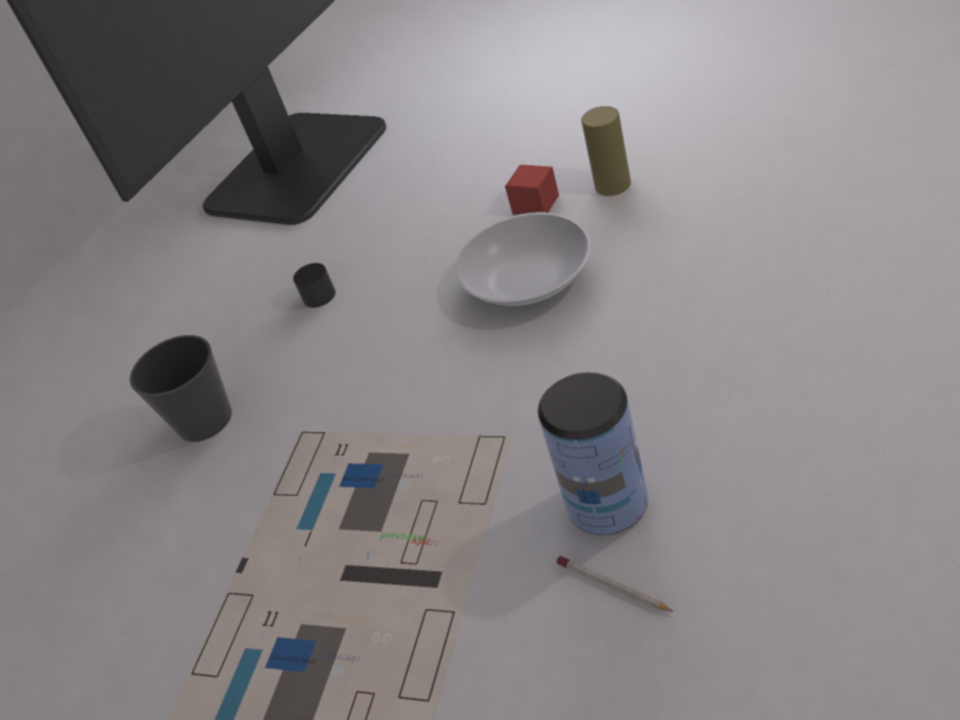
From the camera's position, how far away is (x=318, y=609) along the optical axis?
2.757 feet

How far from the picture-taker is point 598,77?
4.347 ft

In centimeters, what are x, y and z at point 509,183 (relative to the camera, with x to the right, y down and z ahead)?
(3.2, -18.9, 113.3)

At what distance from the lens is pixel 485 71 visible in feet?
4.617

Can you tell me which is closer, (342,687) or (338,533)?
(342,687)

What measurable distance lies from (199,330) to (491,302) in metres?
0.341

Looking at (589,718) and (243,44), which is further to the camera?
(243,44)

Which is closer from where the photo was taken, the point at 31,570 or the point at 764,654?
the point at 764,654

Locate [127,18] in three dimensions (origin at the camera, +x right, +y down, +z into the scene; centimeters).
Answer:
(-35.7, -34.6, 107.1)

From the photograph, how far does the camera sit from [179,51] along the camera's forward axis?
1138 millimetres

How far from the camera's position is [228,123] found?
1480 mm

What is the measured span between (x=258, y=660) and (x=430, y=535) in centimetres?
16.6

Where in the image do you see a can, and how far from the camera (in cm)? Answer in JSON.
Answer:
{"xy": [594, 452], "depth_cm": 75.3}

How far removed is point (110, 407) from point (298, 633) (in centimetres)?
39.0

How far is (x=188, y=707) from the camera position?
80.4 centimetres

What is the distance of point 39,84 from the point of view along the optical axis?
1744 millimetres

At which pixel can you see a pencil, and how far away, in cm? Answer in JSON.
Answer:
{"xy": [612, 584], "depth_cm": 78.4}

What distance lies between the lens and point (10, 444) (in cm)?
108.5

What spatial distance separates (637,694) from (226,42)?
852mm
